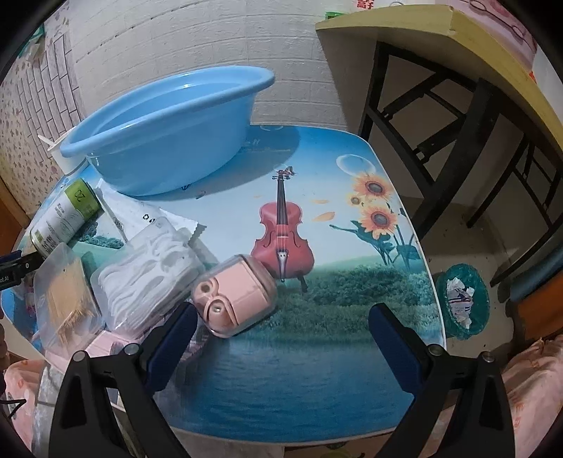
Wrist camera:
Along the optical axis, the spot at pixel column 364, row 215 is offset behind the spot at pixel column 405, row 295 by 2 inches.
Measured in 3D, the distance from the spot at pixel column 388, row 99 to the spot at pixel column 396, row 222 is 19 inches.
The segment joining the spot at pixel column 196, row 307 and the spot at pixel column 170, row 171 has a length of 5 inches.
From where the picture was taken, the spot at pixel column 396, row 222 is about 7 inches away.
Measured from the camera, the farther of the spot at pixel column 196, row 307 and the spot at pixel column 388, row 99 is the spot at pixel column 388, row 99.
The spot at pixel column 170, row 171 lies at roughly 7 inches from the camera.
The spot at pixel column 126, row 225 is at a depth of 6 inches.
